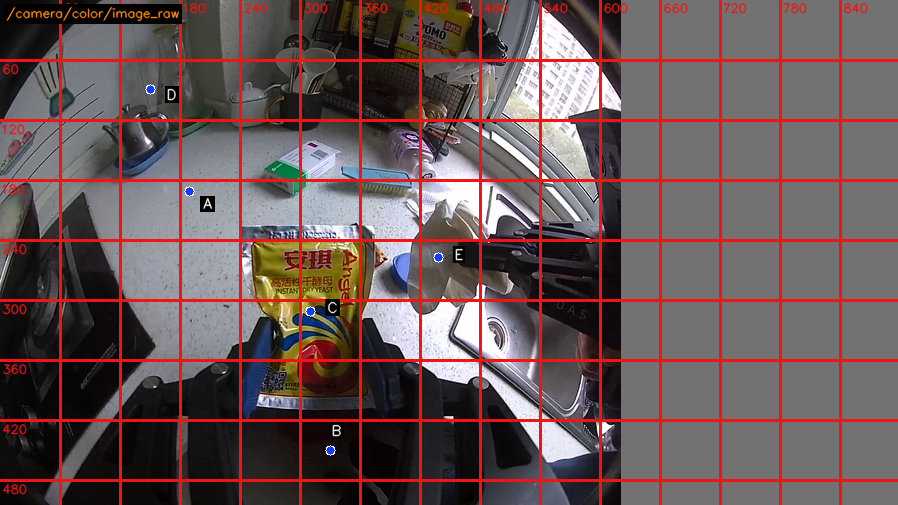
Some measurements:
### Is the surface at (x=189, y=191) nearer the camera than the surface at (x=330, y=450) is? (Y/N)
N.

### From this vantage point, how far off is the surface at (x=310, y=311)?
11.2 cm.

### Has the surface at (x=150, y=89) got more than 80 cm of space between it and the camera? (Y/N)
N.

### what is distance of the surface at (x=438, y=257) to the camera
15.0 cm.

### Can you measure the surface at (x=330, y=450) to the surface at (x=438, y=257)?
19.7 cm.

